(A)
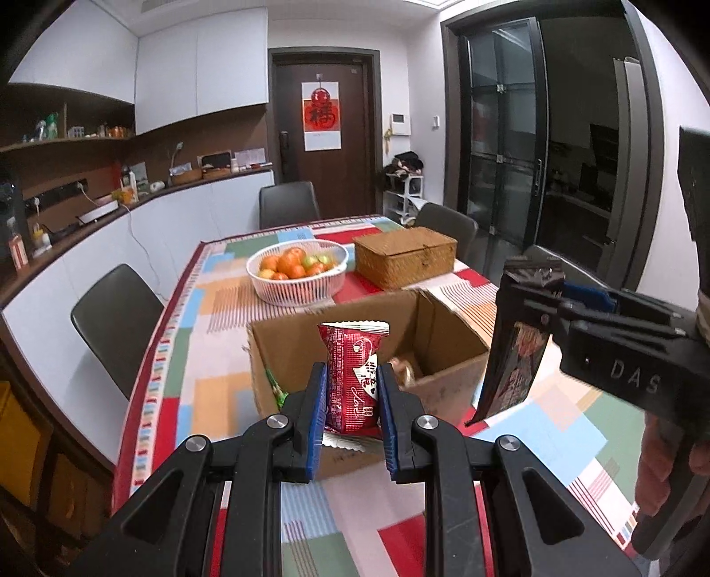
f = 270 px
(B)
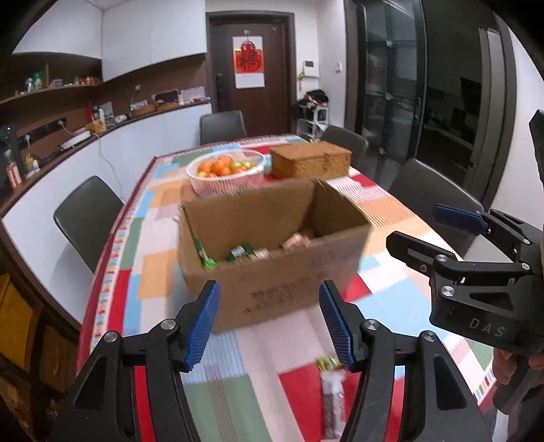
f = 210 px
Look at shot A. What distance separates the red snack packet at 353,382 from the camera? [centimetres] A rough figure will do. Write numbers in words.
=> eleven centimetres
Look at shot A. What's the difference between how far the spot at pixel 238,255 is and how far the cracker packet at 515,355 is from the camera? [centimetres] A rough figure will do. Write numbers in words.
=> seventy-eight centimetres
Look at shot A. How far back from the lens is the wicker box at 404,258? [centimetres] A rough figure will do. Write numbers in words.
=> sixty-four centimetres
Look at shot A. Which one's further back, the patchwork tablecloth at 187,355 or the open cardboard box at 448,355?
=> the patchwork tablecloth
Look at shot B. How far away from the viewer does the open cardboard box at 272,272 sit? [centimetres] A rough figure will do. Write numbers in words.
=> twenty-two centimetres
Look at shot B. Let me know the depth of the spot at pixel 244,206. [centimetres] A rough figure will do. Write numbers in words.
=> thirty-three centimetres
